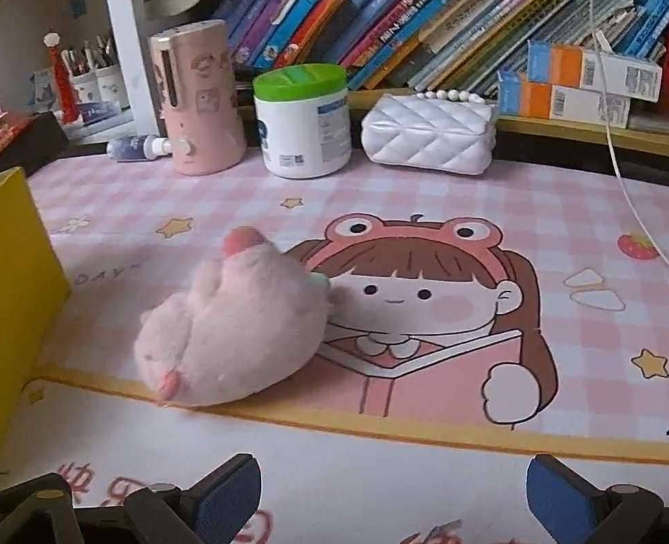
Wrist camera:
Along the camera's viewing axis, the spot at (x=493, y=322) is 31.2 cm out.
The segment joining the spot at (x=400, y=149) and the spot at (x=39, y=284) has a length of 33.7 cm.
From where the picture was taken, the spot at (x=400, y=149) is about 47.4 cm away.
